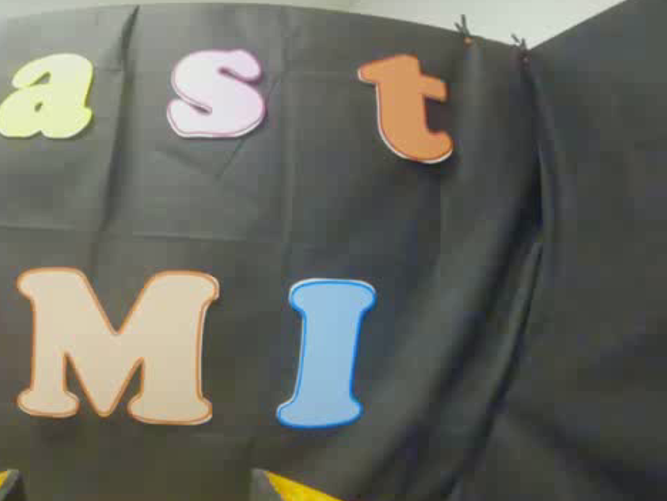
Pixel (57, 398) or pixel (315, 423), farther from camera?
A: pixel (315, 423) B: pixel (57, 398)
A
For this image, is pixel (462, 76) less than 200 cm away from the camera?
A: Yes B: No
A
How far into the scene is pixel (234, 259), counting from the camera?
A: 34.9 cm B: 81.7 cm C: 22.8 cm D: 53.4 cm
B
Q: distance between pixel (315, 423) and pixel (234, 259)?
A: 8.4 cm B: 82.0 cm C: 17.9 cm D: 38.3 cm
D
